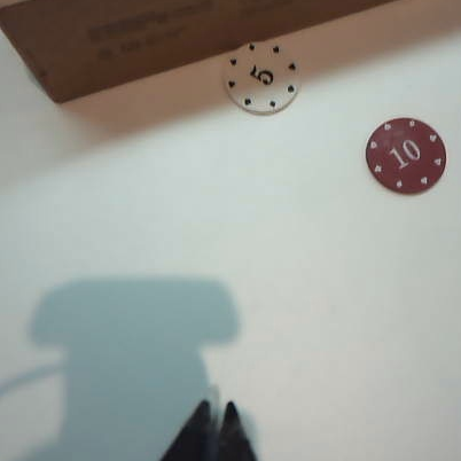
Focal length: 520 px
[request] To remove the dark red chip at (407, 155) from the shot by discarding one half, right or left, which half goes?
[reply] Right.
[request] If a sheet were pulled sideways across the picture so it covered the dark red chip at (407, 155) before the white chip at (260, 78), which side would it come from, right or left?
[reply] Right.
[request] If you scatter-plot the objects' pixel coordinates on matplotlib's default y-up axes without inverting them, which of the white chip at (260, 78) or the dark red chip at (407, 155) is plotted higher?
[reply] The dark red chip.
